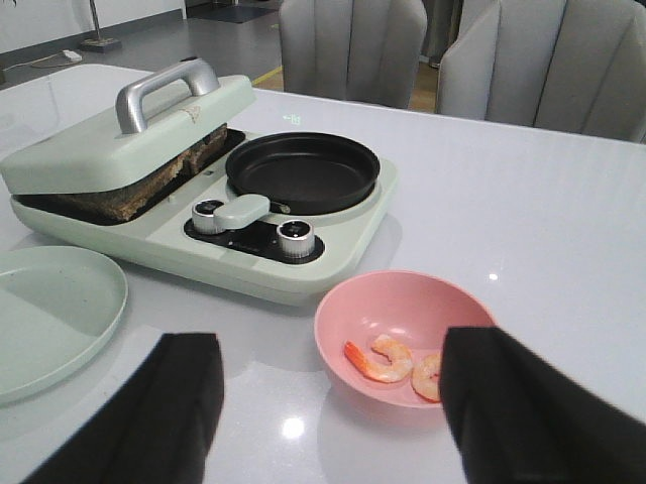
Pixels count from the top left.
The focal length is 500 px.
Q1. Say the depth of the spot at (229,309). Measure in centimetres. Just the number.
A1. 45.2

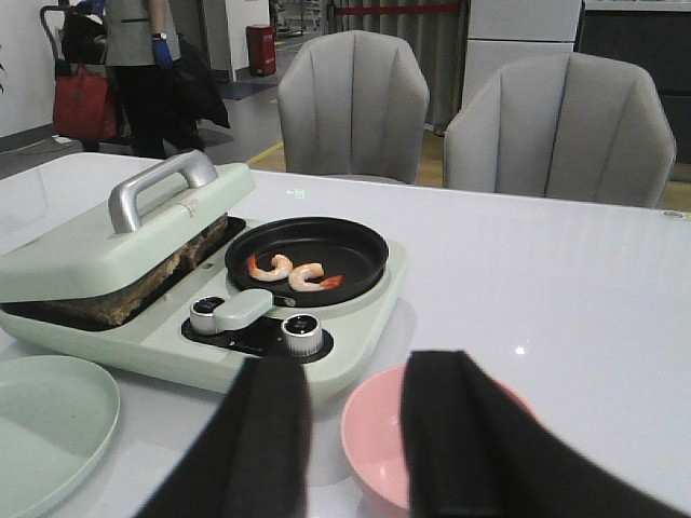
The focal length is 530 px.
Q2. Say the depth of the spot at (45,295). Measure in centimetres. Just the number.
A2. 45.2

